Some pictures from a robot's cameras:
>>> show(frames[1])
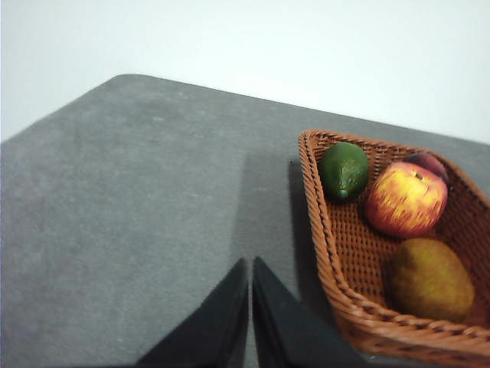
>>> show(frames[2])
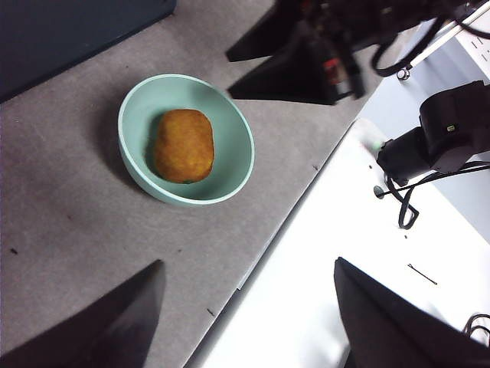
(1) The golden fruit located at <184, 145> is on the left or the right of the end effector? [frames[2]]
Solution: The golden fruit located at <184, 145>? left.
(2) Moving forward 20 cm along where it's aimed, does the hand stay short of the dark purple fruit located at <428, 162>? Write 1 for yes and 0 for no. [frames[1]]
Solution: 1
